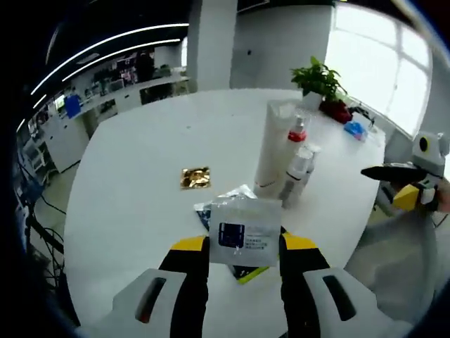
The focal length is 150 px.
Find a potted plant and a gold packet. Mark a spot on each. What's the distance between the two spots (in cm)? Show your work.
Potted plant: pixel (319, 84), depth ≈ 67.9 cm
Gold packet: pixel (195, 177), depth ≈ 32.0 cm
Gap in the image plane ≈ 79.1 cm
Depth gap = 67.9 − 32.0 = 35.9 cm
Total distance = √(gap in the image plane² + depth gap²) = √(79.1² + 35.9²) = 86.9 cm
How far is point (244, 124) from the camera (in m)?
0.543
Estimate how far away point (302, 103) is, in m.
0.888
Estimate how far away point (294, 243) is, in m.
0.087
